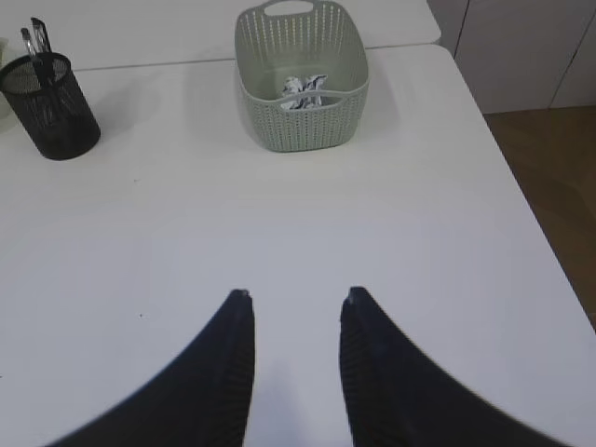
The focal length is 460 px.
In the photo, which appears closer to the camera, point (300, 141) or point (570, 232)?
point (300, 141)

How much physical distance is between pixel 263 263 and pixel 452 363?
0.673 feet

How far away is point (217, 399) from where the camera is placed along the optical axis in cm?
7.1

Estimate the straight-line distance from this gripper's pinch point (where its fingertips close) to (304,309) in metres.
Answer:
0.335

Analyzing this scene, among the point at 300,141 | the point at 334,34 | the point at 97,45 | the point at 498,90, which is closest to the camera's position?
the point at 300,141

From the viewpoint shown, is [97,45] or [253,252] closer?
[253,252]

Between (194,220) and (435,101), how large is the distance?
0.364 metres

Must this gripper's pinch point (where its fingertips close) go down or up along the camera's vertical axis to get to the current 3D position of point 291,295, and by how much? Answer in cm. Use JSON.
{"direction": "down", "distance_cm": 6.5}

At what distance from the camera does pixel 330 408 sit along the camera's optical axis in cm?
39.0

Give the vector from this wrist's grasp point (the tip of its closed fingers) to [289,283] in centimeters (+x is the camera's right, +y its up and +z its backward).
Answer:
(-1.0, -5.4, -34.5)

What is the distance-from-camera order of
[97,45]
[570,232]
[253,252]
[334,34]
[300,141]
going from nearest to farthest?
[253,252], [300,141], [334,34], [97,45], [570,232]

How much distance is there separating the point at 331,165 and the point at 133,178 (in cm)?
24.4

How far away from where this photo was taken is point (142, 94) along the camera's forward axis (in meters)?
0.668

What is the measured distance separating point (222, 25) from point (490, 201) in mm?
521

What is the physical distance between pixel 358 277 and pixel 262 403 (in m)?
0.152

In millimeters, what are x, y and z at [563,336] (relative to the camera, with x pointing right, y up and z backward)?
(241, -120, -421)

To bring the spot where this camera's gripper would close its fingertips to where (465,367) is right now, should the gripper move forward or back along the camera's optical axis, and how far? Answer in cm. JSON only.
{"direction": "forward", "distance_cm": 28.6}

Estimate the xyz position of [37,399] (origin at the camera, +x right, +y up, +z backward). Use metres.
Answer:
(-0.231, -0.170, -0.406)

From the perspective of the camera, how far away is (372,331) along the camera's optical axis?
9.3 cm

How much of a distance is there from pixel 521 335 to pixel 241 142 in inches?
15.26

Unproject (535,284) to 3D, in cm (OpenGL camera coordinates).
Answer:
(23.2, -7.8, -45.4)

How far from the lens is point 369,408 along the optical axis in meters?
0.086

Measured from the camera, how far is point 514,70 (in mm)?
1533

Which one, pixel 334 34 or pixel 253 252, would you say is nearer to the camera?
pixel 253 252

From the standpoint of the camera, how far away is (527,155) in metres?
1.517

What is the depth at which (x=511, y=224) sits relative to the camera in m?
0.500

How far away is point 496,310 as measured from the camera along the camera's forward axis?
439mm
